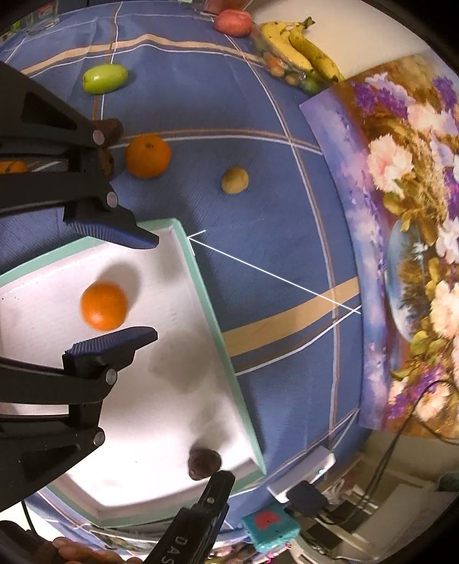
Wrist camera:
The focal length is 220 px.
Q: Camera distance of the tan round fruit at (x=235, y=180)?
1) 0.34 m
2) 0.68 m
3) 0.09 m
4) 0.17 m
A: 4
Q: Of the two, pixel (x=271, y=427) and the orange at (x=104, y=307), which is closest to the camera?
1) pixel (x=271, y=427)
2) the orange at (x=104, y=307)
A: 2
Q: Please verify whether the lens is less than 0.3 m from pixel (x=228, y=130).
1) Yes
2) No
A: 1
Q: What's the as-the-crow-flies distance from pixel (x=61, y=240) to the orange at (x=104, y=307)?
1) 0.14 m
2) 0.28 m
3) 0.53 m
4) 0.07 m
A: 4
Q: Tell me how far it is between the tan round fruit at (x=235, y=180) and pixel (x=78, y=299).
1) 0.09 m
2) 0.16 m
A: 2
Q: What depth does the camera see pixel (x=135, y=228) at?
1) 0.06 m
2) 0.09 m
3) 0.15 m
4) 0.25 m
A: 2
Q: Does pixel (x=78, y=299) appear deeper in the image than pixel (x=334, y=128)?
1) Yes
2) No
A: 2
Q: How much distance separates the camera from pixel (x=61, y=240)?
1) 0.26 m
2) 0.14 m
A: 2
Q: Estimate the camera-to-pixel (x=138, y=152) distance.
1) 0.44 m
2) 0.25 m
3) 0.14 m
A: 3
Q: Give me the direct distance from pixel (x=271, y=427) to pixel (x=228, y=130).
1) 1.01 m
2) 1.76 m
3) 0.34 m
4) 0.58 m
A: 3
